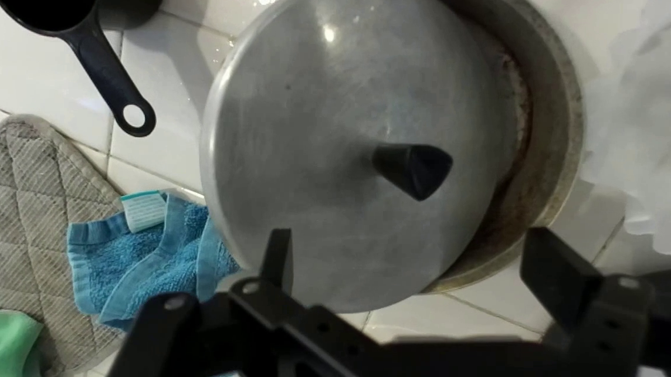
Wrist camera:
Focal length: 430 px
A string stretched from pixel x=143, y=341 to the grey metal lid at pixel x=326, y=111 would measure 118 millimeters.
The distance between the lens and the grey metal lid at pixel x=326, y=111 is 183 millimeters.
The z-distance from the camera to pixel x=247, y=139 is 179 millimeters.
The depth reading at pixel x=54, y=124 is 320 millimeters.
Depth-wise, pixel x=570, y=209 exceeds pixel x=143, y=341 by 164 millimeters.
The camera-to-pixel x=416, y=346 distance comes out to 94 millimeters.
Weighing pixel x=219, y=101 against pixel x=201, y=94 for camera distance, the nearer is pixel x=219, y=101.
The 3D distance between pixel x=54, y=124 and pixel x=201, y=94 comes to 127 millimeters.
